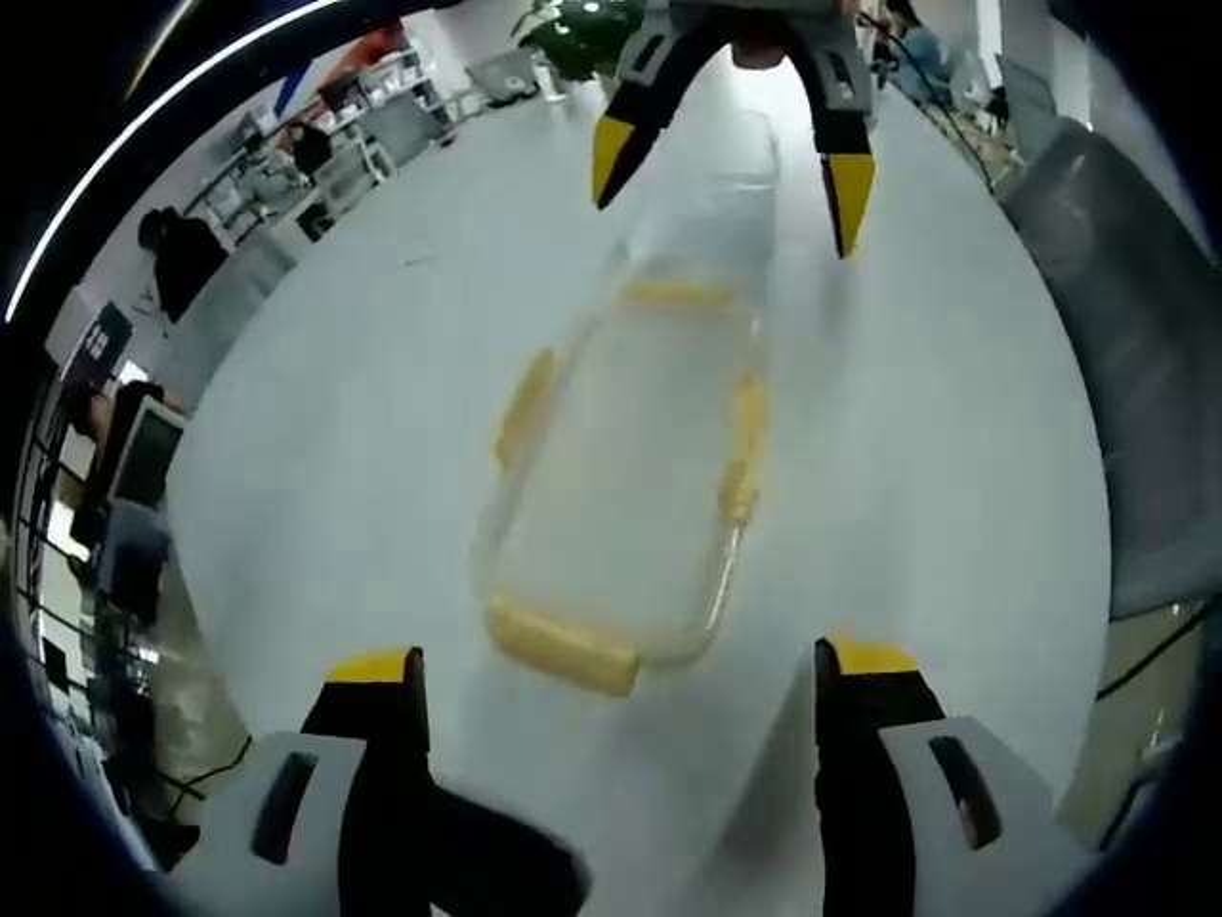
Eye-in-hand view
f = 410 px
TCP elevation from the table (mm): 28
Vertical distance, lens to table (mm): 158
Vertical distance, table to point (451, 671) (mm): 0
